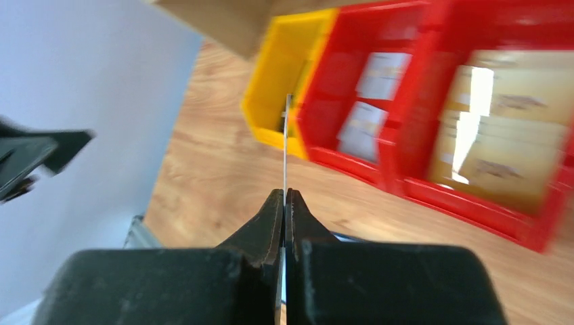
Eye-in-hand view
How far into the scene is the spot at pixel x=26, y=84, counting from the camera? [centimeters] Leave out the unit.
62.3
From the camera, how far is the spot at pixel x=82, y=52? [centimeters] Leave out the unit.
67.5
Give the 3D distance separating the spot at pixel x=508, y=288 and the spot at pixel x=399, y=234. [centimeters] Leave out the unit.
9.6
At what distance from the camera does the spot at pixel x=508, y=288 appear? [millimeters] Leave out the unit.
228
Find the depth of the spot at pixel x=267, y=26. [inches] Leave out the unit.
22.8
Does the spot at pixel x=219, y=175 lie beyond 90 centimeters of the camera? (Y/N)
N
